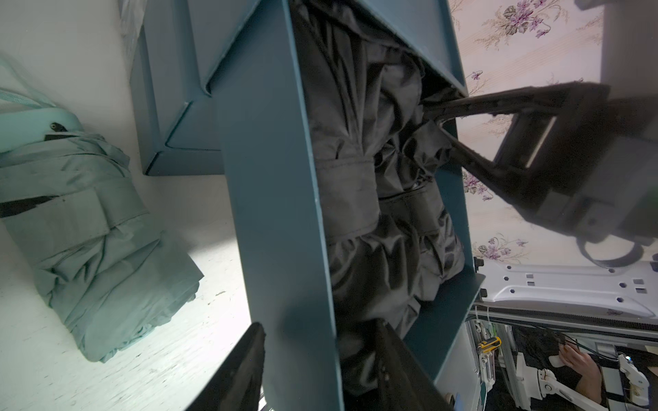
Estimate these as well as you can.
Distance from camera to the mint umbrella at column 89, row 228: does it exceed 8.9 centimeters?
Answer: yes
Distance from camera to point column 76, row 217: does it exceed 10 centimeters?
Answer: yes
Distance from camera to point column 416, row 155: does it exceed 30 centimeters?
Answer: no
